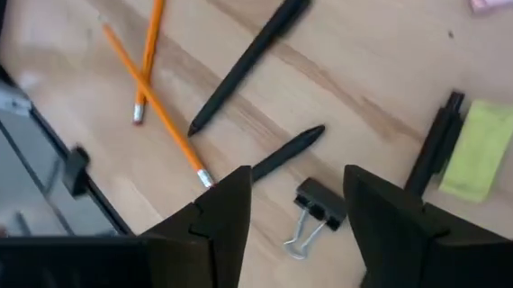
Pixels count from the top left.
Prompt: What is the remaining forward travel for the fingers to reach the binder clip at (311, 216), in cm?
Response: 6.4

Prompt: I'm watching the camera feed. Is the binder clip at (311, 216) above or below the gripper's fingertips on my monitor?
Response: below

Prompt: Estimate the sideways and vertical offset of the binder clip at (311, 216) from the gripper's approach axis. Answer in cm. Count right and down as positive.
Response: [1.8, 6.8]

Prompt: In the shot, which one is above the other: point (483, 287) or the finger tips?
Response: the finger tips

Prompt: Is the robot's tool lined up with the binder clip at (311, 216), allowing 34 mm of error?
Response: no

